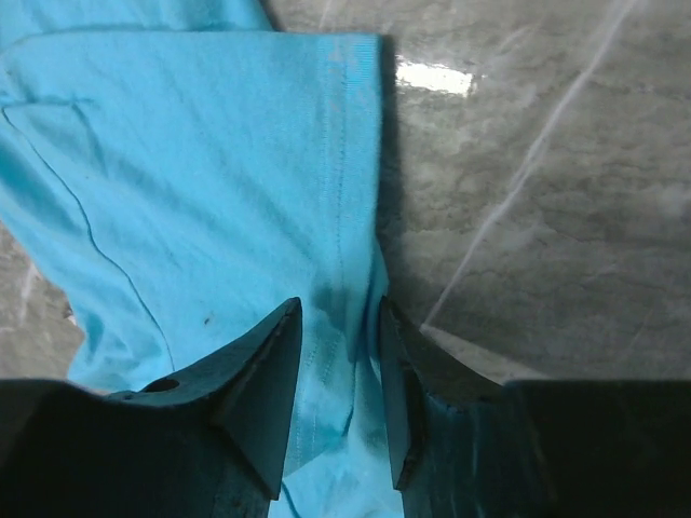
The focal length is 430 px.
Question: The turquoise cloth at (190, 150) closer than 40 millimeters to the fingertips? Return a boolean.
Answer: False

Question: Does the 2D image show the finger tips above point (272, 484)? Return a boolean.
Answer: True

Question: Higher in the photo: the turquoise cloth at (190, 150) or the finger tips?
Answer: The turquoise cloth at (190, 150)

